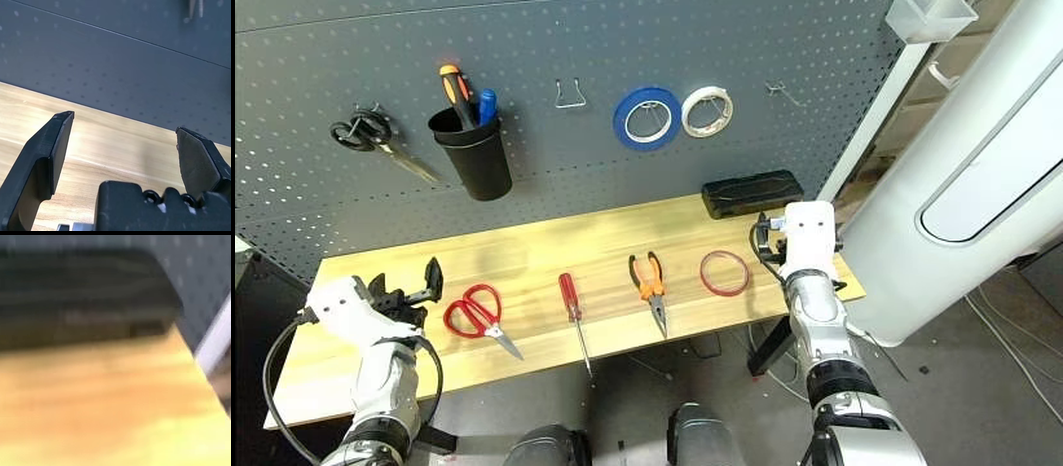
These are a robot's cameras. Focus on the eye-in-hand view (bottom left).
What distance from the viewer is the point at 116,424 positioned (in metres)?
0.304

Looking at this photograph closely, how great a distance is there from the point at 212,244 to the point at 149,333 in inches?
4.95

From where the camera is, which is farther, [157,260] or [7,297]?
[157,260]

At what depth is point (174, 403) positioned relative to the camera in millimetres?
330

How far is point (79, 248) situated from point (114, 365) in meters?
0.097

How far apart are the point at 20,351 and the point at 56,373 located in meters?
0.030

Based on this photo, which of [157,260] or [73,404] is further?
[157,260]

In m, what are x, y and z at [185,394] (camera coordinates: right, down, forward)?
(0.048, 0.030, 0.338)

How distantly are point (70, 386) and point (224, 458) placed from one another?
0.109 meters

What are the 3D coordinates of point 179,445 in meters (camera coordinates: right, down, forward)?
(0.040, 0.060, 0.307)

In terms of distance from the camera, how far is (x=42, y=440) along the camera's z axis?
0.281 m

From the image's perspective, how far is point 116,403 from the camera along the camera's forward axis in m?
0.315

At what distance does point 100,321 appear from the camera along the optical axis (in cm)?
33.3

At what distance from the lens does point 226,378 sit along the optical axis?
112.5 centimetres

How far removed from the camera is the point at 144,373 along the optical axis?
340 mm

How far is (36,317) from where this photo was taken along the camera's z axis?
30.6 centimetres

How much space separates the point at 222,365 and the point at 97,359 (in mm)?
853

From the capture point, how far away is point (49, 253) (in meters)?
0.348

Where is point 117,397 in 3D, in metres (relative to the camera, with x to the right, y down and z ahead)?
(0.001, 0.031, 0.318)

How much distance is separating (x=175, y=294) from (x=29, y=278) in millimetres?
115
